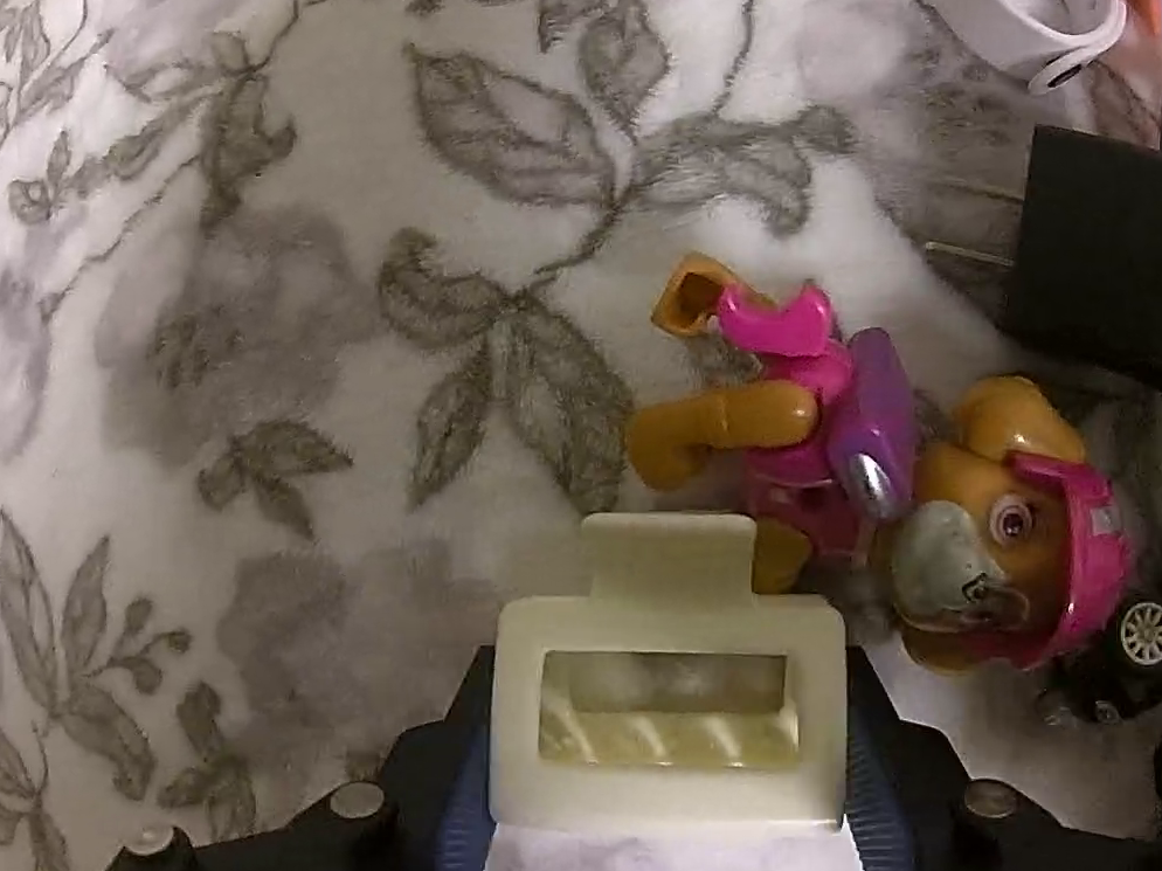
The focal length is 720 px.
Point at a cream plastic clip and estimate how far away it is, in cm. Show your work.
Location: (670, 698)
Opposite edges: (494, 670), (845, 678)
Size in pixels = √((845 - 494)² + (678 - 670)²) = 351 px
Actual size ≈ 5.0 cm
Depth = focal length · actual size / size in pixels = 720 · 5.0 / 351 = 10.3 cm
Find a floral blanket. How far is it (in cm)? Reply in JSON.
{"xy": [248, 186], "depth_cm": 13.1}
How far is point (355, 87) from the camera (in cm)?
13.2
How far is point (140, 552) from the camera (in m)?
0.13
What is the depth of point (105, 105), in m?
0.14
